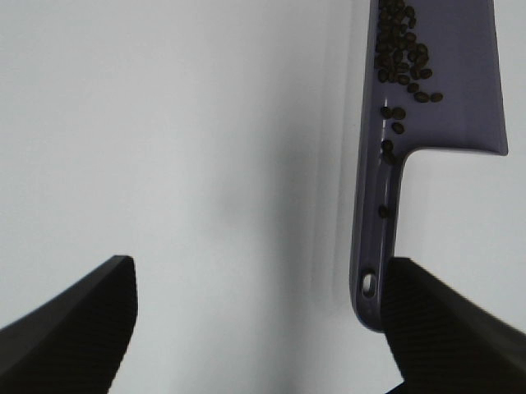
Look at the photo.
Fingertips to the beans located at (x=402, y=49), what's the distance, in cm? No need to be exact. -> 27
